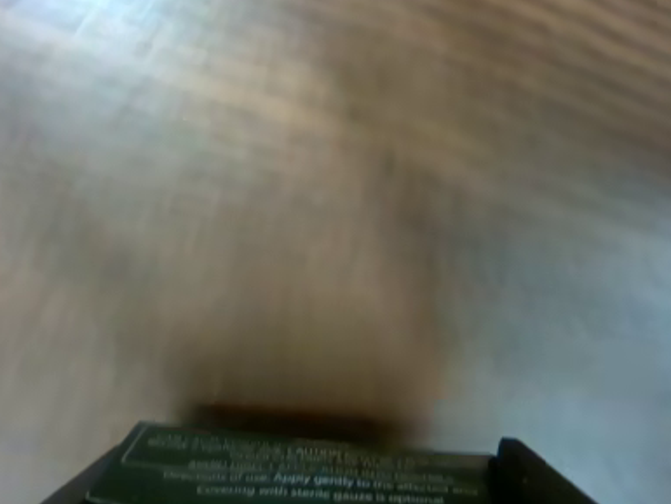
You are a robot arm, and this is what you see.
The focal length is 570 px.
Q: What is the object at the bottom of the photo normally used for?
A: Packaging and holding a product
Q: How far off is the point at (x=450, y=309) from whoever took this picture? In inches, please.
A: 4.0
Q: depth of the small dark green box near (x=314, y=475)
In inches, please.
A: 3.0
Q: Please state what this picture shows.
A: The picture shows a dark green box with pale printed text at the bottom edge, in front of a blurred brown and grey surface.
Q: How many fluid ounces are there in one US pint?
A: 16 US fluid ounces
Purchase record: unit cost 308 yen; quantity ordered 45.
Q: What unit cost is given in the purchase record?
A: 308 yen
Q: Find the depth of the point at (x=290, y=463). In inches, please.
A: 3.1
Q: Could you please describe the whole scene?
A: A dark green box bearing small pale print is partly visible at the bottom of the view, with black parts that appear to be gripper fingers on either side. Behind it is a heavily blurred surface in brown and grey tones, with a streaked, wood-like look towards the top. A bright patch of light appears in the upper left.
